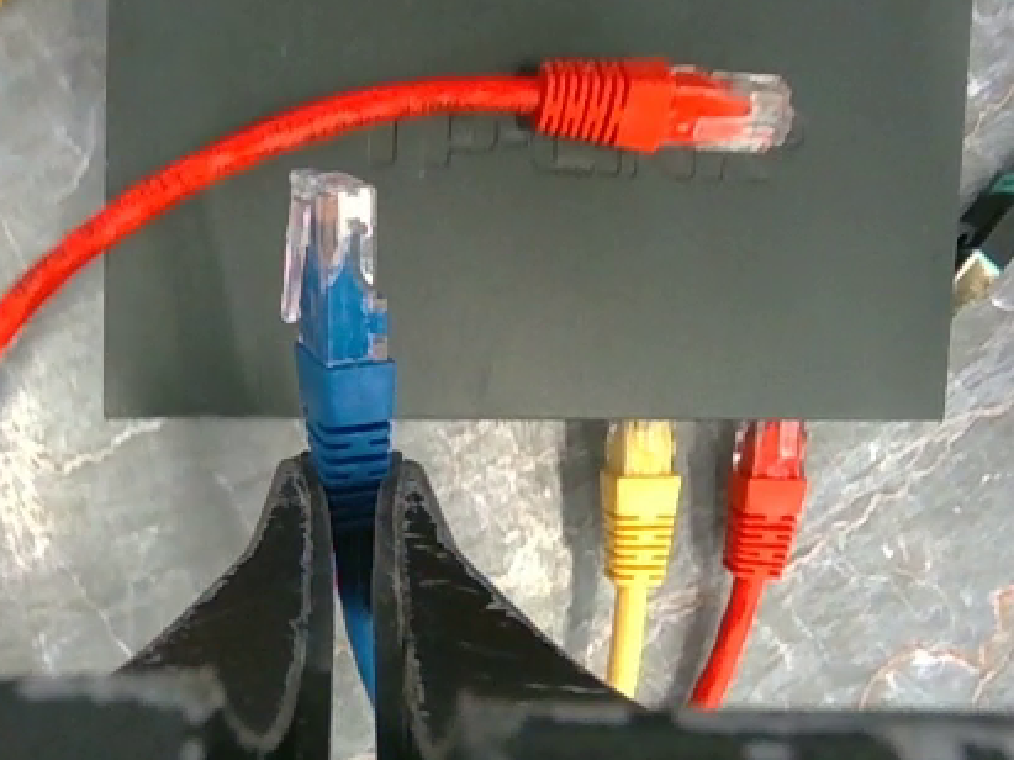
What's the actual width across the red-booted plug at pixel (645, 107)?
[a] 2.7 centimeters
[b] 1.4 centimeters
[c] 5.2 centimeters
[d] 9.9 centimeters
[b]
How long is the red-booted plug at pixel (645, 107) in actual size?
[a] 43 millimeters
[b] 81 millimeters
[a]
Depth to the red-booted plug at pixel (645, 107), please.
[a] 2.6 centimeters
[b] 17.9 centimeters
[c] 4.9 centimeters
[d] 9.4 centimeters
[b]
